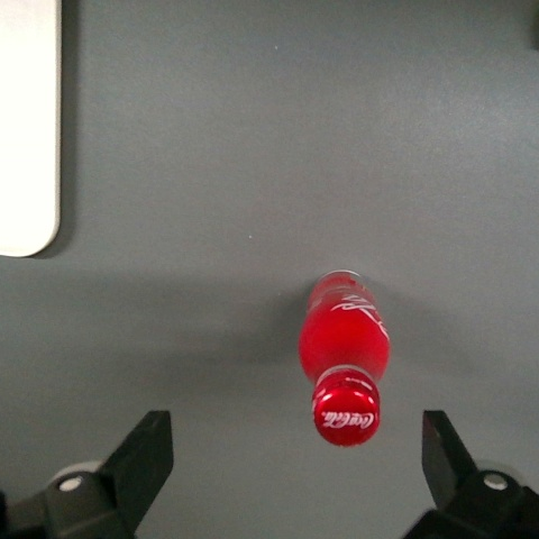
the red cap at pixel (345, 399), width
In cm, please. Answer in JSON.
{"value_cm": 2.6}
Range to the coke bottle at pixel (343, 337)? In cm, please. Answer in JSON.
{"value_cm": 21.7}
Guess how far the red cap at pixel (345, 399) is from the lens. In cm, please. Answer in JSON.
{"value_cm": 16.9}
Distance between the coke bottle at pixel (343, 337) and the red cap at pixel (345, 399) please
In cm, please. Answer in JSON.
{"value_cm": 5.1}
